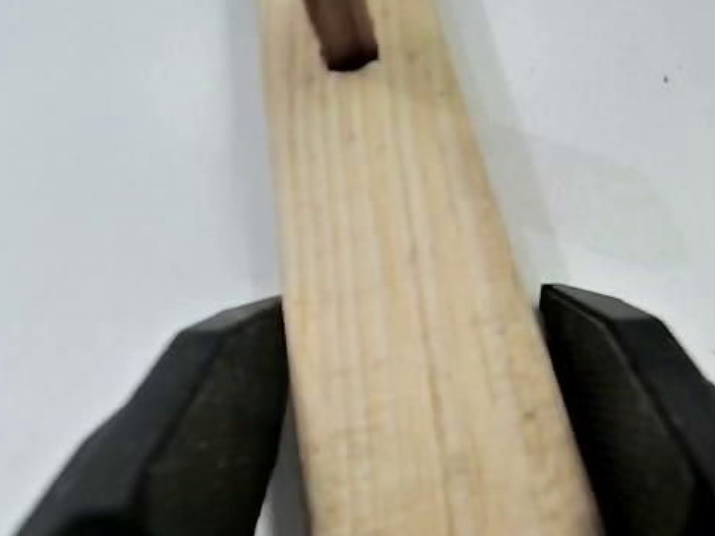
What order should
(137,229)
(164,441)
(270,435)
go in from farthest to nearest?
(137,229), (270,435), (164,441)

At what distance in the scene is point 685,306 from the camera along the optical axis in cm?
9.4

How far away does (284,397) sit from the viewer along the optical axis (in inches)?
3.42

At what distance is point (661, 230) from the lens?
10.1 cm

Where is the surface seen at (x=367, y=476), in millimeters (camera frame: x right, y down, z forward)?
(2, 32, 68)

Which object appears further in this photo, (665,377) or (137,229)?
(137,229)

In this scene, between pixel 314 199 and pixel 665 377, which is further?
pixel 314 199

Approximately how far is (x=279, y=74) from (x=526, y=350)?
0.07 m

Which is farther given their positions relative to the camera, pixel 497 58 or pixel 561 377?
pixel 497 58

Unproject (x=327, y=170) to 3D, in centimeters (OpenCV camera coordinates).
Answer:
(-0.6, -1.9, 9.0)

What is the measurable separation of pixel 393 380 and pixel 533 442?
2.3cm

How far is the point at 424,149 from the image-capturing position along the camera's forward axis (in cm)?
8.7

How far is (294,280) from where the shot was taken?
8.4cm

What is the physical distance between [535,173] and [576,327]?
1.95 inches

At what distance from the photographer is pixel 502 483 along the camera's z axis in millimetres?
63

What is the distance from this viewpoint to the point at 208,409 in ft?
0.21

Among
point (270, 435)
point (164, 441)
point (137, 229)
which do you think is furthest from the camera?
point (137, 229)

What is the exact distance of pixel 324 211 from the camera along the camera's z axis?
0.285 ft

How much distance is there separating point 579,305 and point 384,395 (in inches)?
1.48

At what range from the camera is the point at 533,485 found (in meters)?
0.06

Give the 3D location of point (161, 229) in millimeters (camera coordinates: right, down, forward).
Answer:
(-48, -9, 118)

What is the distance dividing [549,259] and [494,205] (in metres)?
0.03
